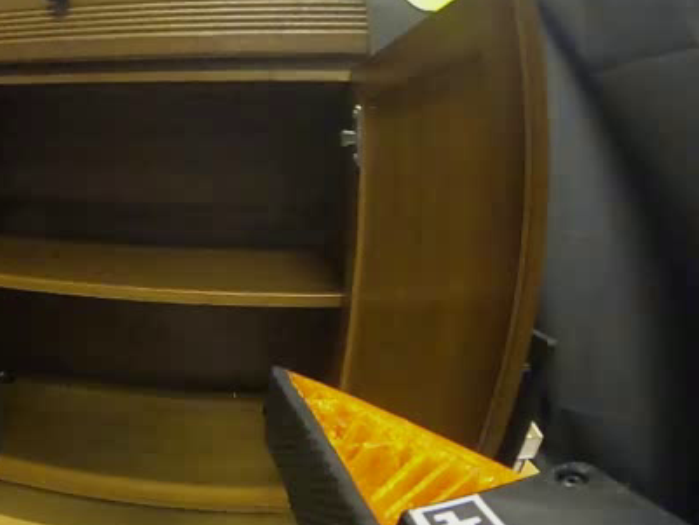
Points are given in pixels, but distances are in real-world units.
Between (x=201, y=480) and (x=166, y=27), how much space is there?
1.817 ft

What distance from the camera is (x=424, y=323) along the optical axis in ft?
1.067

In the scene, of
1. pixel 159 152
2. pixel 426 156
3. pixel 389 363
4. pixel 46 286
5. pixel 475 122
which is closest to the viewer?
pixel 475 122

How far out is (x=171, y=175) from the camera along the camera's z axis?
0.823 metres

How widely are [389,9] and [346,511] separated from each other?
4.457 feet

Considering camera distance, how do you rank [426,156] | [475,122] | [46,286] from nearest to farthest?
[475,122] < [426,156] < [46,286]

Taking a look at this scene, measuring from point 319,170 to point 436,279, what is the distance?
23.11 inches

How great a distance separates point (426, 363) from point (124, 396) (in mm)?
644

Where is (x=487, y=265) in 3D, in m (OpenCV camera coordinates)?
(0.061, 0.004, 0.245)

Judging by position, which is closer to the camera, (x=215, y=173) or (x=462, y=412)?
(x=462, y=412)

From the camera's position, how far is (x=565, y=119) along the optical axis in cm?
113.8

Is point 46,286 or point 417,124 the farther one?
point 46,286

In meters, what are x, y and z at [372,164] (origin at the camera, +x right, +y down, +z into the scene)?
(0.020, -0.086, 0.445)

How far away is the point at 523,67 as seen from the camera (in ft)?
0.651

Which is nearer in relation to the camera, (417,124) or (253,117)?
(417,124)

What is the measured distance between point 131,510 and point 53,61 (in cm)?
61.4

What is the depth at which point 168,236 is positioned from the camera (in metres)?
0.842

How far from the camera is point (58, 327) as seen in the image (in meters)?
0.821

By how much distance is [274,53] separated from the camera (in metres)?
0.446

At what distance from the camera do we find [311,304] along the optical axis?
1.748 feet

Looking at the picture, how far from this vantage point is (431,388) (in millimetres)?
302

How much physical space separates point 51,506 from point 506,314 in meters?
0.641

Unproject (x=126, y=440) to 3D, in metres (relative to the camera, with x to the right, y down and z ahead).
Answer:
(-0.267, 0.279, 0.672)
